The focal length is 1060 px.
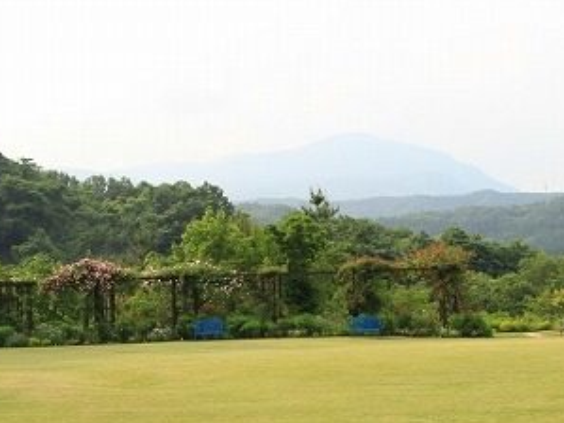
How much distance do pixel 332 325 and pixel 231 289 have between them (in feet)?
10.3

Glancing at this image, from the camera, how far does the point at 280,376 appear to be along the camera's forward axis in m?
15.6

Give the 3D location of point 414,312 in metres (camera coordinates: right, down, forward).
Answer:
(3.69, 2.82, 29.29)

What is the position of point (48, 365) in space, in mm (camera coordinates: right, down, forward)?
(-4327, 2865, 19708)

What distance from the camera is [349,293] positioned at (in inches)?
1197

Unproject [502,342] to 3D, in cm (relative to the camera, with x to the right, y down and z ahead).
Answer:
(512, 304, 2419)

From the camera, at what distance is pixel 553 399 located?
1166 centimetres

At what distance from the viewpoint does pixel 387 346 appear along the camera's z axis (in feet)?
76.1

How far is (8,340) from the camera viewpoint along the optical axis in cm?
2743

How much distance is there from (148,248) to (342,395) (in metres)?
43.5

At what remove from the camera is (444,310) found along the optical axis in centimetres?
3004

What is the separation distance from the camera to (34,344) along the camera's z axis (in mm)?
27332

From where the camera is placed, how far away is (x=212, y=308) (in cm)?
2995

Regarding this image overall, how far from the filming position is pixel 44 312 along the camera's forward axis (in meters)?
30.2

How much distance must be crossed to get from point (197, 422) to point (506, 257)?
49452 mm

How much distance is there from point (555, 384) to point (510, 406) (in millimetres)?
2402
